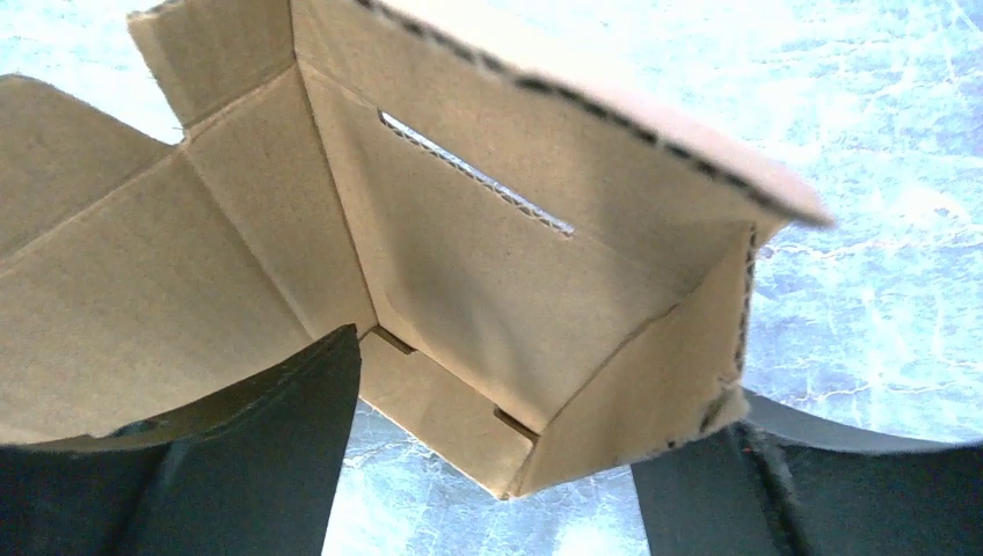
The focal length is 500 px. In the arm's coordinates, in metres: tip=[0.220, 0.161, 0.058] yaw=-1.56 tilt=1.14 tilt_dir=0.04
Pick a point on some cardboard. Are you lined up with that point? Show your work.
Cardboard: at (530, 261)
Going straight down, the gripper lands at: (483, 335)
Gap right in the picture ≈ 0.014 m
Gap up in the picture ≈ 0.011 m
Picture right, in the arm's axes = (cos(yaw), sin(yaw)) = (cos(-1.56), sin(-1.56)) = (0.011, -1.000)
Picture up, in the arm's axes = (-sin(yaw), cos(yaw)) = (1.000, 0.011)
Move = gap right × picture right + gap up × picture up = 0.014 × (0.011, -1.000) + 0.011 × (1.000, 0.011) = (0.011, -0.014) m
Target = tip + move = (0.220, 0.161) + (0.011, -0.014) = (0.231, 0.147) m
Distance to move = √(0.011² + (-0.014)²) = 0.018 m
Lined up (within 0.02 m)? 0.018 < 0.02, so yes
